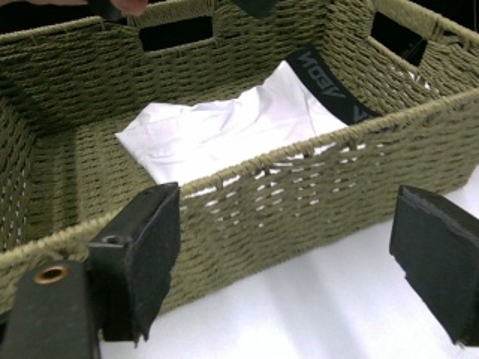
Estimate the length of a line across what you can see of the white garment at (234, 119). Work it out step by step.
Actual size ≈ 19.6 cm
Edges: (133, 155), (310, 93)
Size in pixels = √((310 − 133)² + (155 − 93)²) = 188 px
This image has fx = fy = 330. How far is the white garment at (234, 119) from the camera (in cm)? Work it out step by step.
Distance = focal length × actual size ÷ size in pixels = 330 × 19.6 ÷ 188 = 34.4 cm
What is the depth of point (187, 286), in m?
0.221
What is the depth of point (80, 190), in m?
0.316
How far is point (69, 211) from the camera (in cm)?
30.0
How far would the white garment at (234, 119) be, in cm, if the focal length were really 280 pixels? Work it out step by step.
Distance = focal length × actual size ÷ size in pixels = 280 × 19.6 ÷ 188 = 29.2 cm
